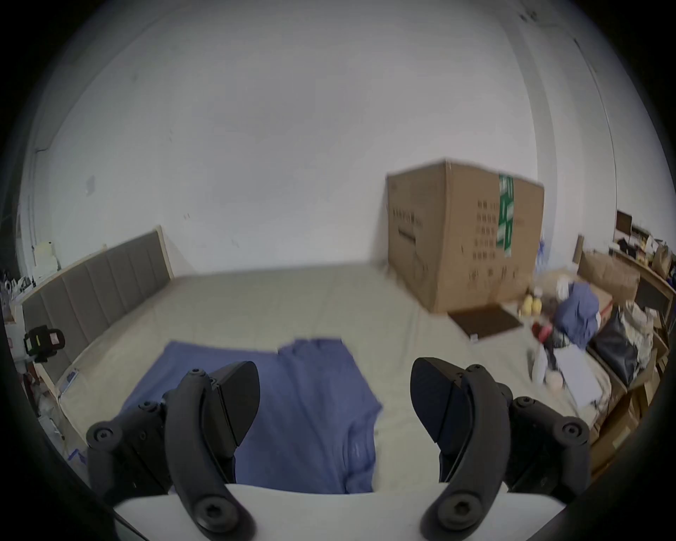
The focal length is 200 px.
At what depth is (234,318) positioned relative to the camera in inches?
26.91

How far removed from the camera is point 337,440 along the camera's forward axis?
0.287 meters

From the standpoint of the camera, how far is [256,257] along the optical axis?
113.5 centimetres

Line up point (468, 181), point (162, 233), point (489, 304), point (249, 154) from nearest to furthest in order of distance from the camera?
point (468, 181) < point (489, 304) < point (249, 154) < point (162, 233)

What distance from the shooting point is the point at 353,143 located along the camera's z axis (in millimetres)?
955

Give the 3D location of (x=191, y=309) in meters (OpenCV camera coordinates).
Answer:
(-0.661, 0.174, 0.736)

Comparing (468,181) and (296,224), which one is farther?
(296,224)

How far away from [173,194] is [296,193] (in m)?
0.827

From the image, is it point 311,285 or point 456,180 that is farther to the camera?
point 311,285

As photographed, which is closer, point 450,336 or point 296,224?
point 450,336

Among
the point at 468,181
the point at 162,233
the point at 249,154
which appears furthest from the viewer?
the point at 162,233

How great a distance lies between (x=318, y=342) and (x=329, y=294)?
0.991 feet

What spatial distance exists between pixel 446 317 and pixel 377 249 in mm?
650

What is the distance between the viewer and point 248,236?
1087mm

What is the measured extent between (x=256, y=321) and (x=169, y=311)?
0.508m

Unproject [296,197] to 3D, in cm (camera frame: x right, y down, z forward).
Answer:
(-22.6, -40.3, 104.1)

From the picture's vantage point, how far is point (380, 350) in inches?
20.36

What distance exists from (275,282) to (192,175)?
854 mm

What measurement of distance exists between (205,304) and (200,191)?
2.253ft

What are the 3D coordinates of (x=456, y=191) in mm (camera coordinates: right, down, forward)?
(349, -236, 496)

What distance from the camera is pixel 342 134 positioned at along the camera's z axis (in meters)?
0.931

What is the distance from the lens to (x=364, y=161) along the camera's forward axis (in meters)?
0.998

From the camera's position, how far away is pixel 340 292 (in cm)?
85.4
